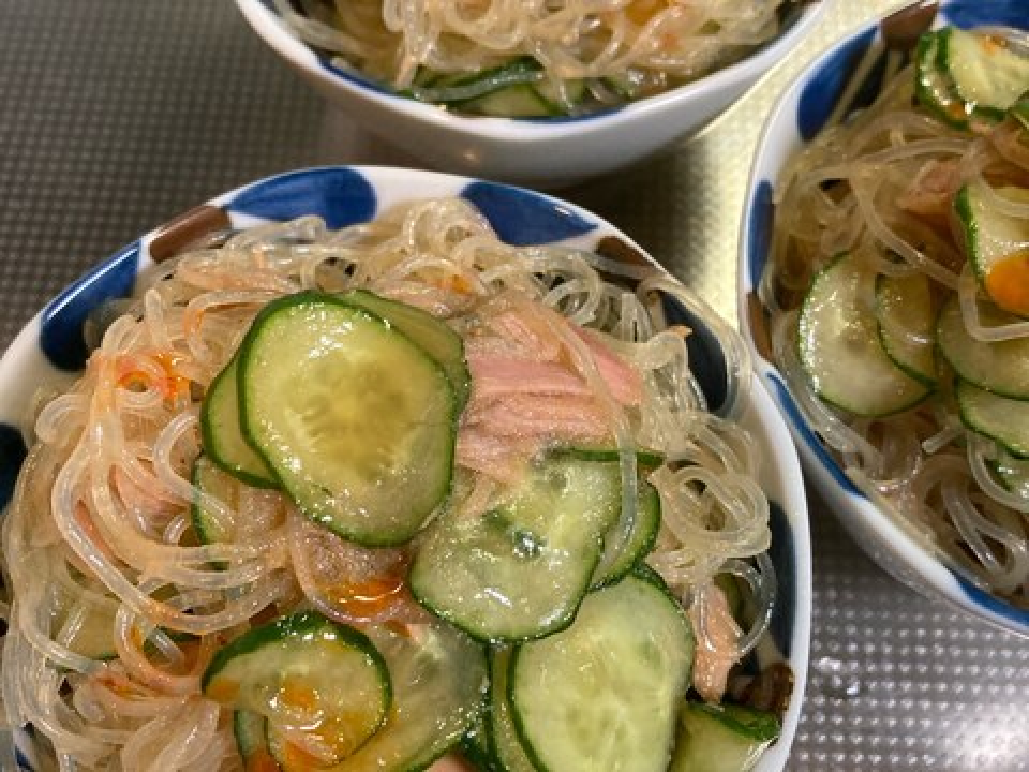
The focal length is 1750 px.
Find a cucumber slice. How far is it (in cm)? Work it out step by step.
Location: (348, 417)
Endpoints: (273, 303), (421, 526)
Size in pixels = √((421 - 273)² + (526 - 303)²) = 268 px
Actual size ≈ 3.5 cm
Distance = focal length · actual size / size in pixels = 1750 · 3.5 / 268 = 22.9 cm
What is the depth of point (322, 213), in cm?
27.4
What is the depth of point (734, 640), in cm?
24.9
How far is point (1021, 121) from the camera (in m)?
0.27
